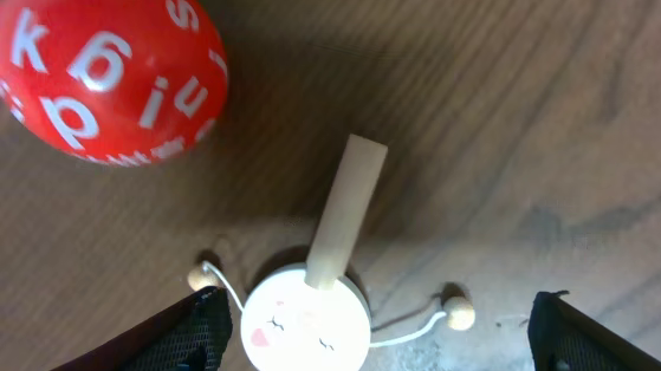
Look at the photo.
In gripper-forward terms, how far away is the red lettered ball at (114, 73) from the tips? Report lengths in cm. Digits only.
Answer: 2.9
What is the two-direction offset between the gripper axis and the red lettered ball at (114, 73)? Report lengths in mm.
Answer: 68 left and 55 up
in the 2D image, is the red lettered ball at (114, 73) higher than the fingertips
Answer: yes
